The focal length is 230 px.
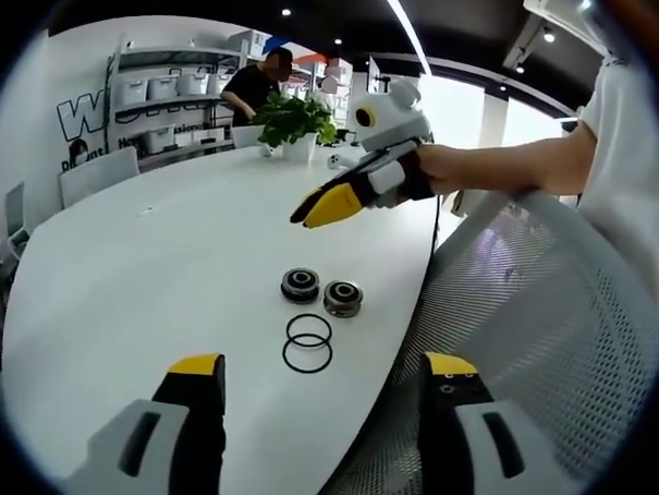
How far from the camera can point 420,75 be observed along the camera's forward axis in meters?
4.113

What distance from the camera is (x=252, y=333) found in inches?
8.09

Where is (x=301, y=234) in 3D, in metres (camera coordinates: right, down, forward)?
(-0.047, -0.021, 0.380)

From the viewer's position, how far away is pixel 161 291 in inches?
9.08

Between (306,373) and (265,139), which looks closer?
(306,373)

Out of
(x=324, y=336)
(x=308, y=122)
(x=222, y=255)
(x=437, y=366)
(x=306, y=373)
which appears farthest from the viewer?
(x=308, y=122)

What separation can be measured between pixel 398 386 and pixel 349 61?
6067 millimetres

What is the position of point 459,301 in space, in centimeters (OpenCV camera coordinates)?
(15.5, 6.4, 23.9)

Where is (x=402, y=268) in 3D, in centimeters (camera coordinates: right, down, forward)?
(10.6, 3.1, 32.1)

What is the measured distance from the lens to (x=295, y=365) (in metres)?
0.181

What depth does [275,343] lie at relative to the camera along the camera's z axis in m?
0.199

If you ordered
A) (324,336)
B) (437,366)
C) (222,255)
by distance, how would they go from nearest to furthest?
(437,366)
(324,336)
(222,255)

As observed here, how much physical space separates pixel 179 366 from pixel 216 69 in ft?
10.929

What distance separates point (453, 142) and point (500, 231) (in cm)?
552.2

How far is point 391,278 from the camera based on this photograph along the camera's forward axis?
298 mm

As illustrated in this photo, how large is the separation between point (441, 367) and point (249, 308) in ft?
0.660

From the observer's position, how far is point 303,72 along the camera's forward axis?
113.92 inches

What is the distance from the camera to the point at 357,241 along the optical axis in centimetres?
37.7

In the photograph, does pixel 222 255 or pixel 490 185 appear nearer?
pixel 490 185

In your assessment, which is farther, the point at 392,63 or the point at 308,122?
the point at 392,63

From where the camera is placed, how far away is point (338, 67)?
11.790ft

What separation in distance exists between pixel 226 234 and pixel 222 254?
6.1 cm

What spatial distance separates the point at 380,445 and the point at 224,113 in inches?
131.92
